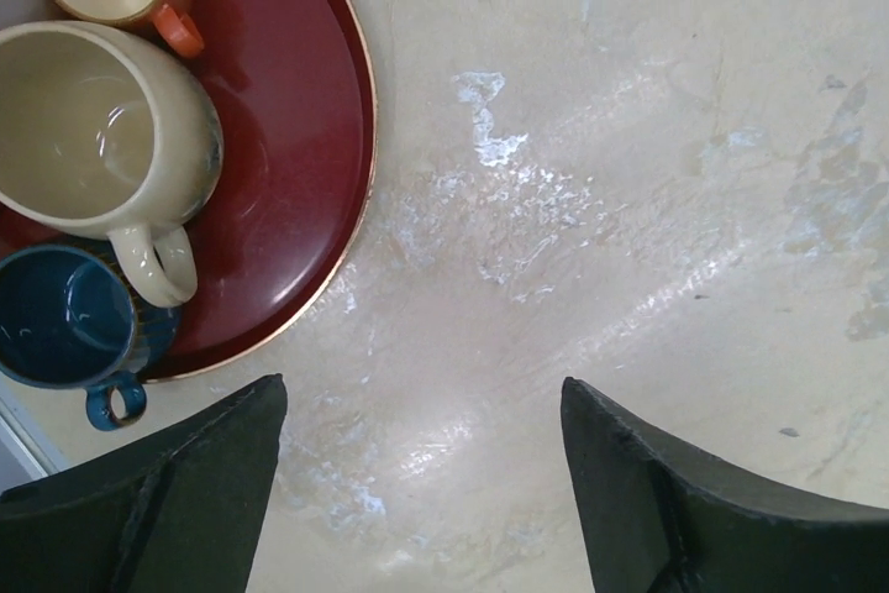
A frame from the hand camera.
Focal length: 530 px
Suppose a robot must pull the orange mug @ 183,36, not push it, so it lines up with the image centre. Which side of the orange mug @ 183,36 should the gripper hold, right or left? right
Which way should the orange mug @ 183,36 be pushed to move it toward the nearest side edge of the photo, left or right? left
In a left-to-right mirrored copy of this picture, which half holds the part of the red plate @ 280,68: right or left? right
